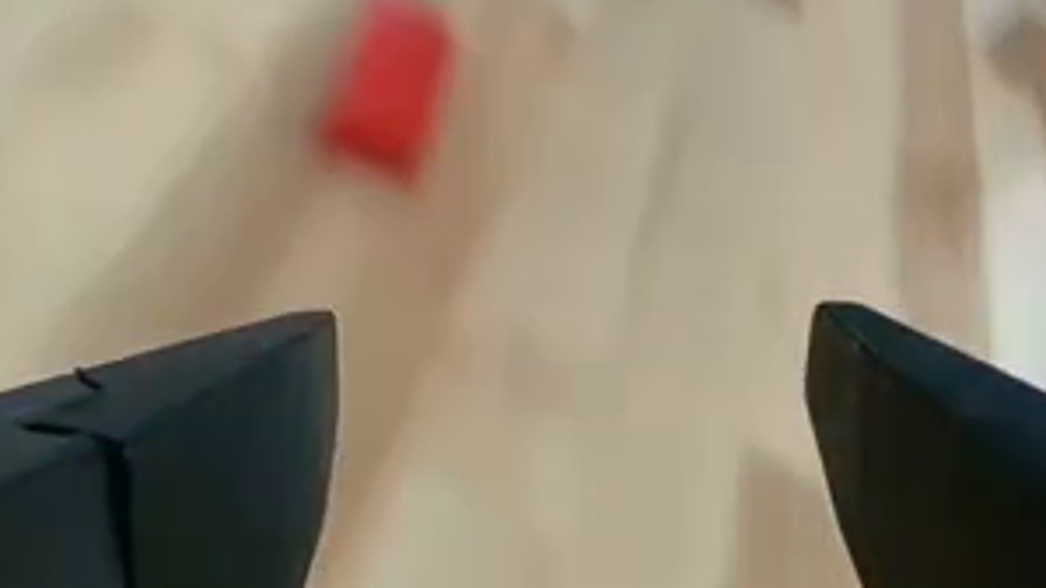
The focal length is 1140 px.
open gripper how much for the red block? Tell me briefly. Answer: Around 0.029 m, I'd say.
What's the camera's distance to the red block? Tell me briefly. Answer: Close to 0.322 m.
